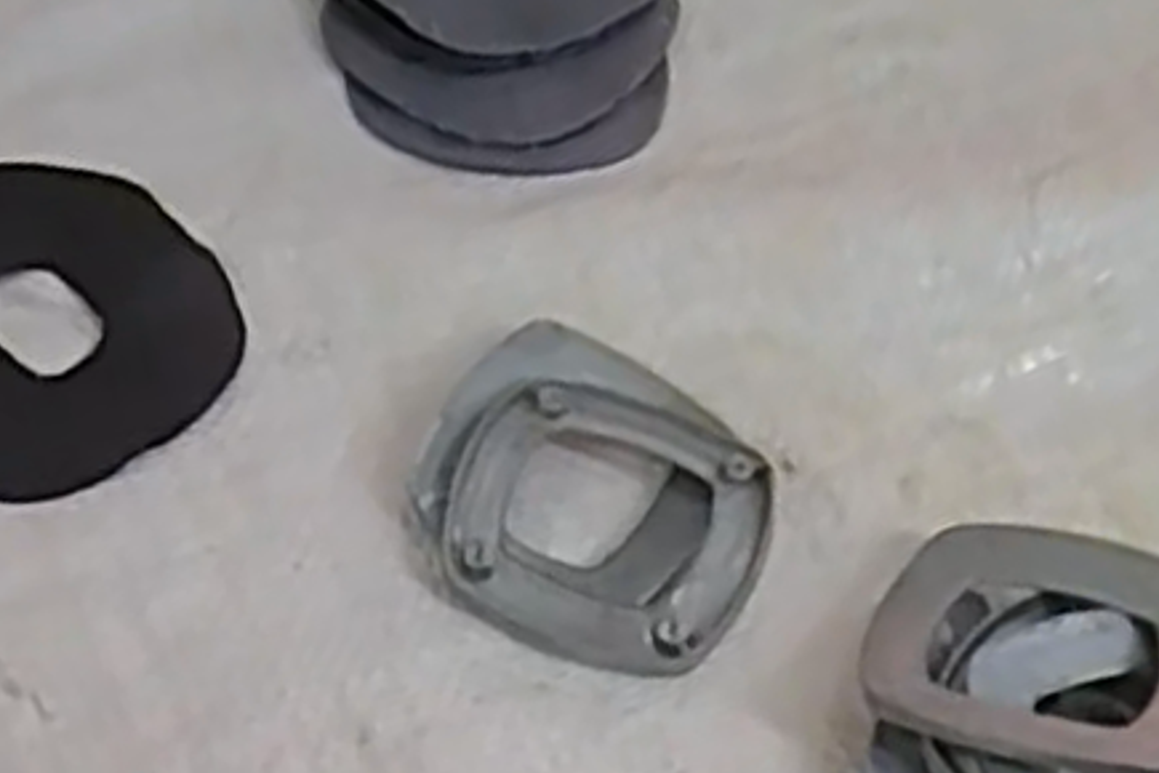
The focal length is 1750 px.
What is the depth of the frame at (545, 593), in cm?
35.2
